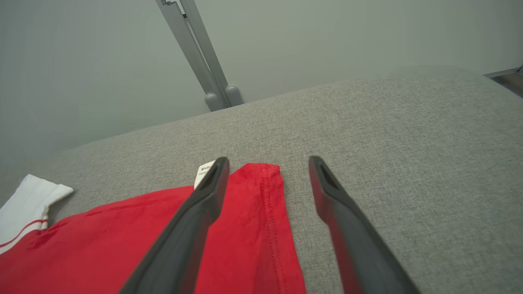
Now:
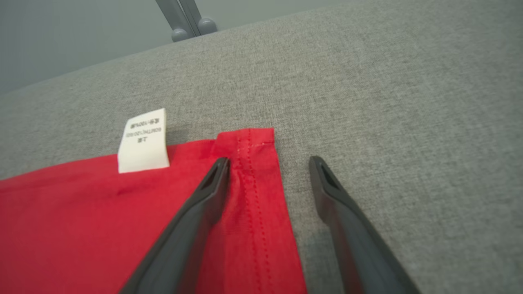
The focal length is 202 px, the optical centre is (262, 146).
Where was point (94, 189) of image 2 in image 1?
[178, 205]
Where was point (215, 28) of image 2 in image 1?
[239, 94]
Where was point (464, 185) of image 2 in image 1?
[390, 200]
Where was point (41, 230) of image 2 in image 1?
[146, 230]
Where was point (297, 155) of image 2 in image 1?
[295, 183]
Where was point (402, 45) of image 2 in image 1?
[362, 117]
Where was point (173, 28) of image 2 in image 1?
[206, 93]
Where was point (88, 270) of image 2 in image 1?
hidden
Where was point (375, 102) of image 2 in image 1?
[342, 154]
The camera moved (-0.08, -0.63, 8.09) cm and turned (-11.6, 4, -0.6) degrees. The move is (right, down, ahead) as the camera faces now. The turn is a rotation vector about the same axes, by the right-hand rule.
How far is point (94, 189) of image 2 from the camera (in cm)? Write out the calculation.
Match in image 1: (178, 205)
Lens distortion: small
Without the rotation = (178, 205) rotated by (11.6, -4, 0.6) degrees = (164, 163)
Shift in x = 164 - 94 = 70 px
Pixels from centre = 164 - 262 = -98 px
Depth = (focal length * move right - pixels from centre * move ahead) / shift = (202 * (-0.08) - (-98) * 8.09) / 70 = (-16.16 - (-792.82)) / 70 = 776.66 / 70 = 11.1 cm
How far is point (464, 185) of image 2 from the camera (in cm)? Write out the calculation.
Match in image 1: (390, 200)
Lens distortion: too large to triangulate
Depth: about 8.4 cm
